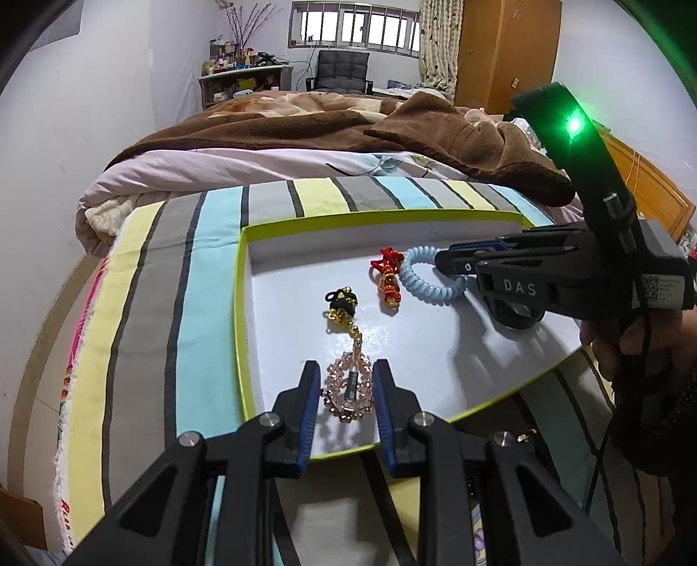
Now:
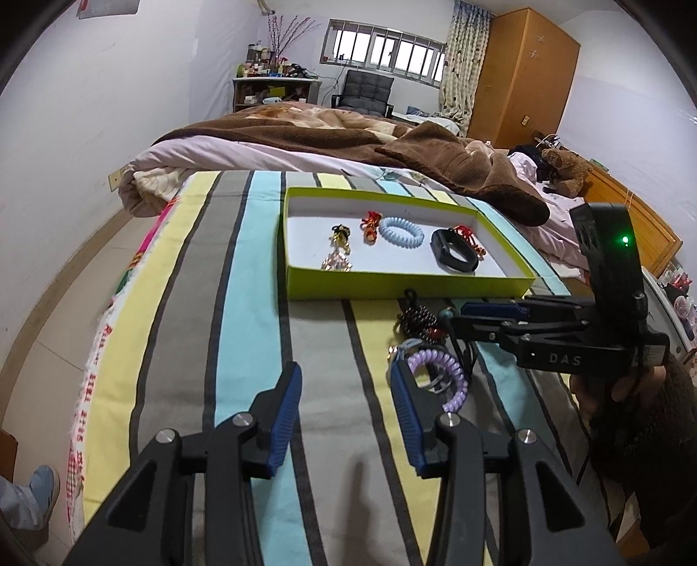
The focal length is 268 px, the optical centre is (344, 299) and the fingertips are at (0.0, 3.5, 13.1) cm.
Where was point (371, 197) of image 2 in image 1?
[382, 219]
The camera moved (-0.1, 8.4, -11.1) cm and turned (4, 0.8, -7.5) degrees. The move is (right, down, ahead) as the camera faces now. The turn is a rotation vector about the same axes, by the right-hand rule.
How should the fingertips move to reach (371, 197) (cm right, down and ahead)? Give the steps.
Same point in image 1: (382, 219)
Lens distortion: too large to triangulate
Depth by eye ≈ 31.7 cm
Right of the camera ≈ 3.4 cm
Down from the camera ≈ -12.8 cm
From the fingertips = (right, down, depth) − fingertips = (3.4, -12.8, 31.7) − (0.0, 3.5, 13.1) = (3.4, -16.3, 18.6) cm
Is that point where the fingertips would close? no
